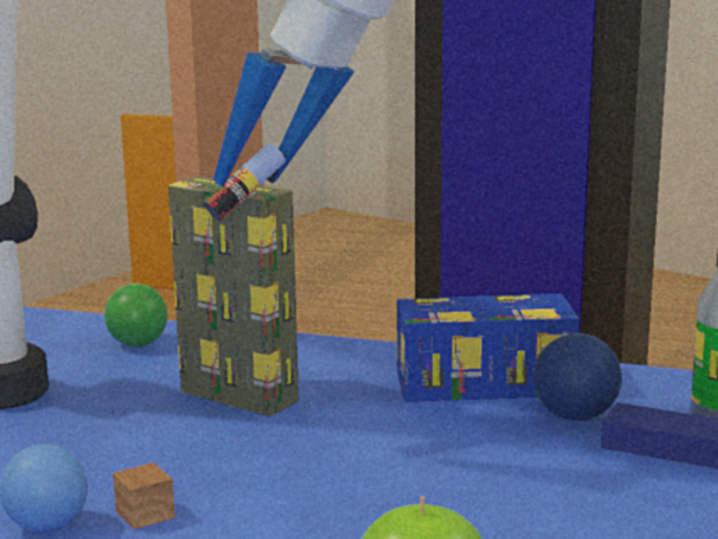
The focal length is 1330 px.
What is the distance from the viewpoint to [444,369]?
3.459 feet

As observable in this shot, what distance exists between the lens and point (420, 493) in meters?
0.906

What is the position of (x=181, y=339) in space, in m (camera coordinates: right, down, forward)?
(-0.143, 0.056, 1.069)

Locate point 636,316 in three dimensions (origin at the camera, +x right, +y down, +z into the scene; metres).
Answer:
(0.523, 0.090, 2.522)

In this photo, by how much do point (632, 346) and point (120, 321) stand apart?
4.973 feet

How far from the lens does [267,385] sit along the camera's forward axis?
3.368ft

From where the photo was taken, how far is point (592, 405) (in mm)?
992

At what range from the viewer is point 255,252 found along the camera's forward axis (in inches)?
39.35

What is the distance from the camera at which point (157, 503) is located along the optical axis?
864 millimetres

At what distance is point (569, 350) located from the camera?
99.5cm

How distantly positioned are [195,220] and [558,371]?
0.982 ft

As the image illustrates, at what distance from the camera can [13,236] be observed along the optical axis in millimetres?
1037
